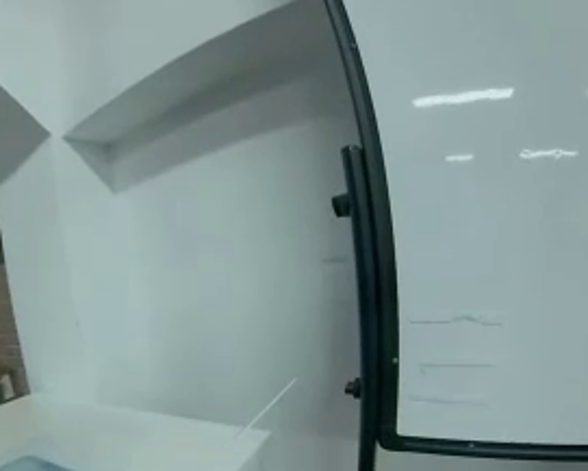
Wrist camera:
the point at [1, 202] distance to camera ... 84 centimetres.
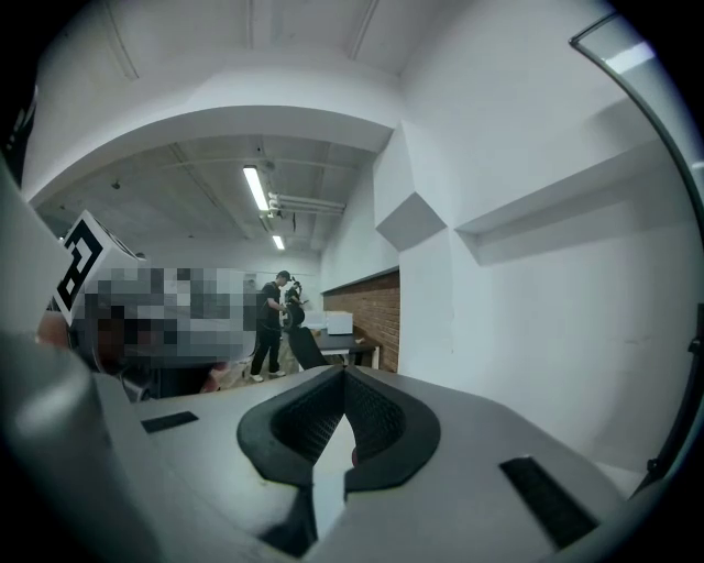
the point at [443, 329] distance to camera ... 62 centimetres.
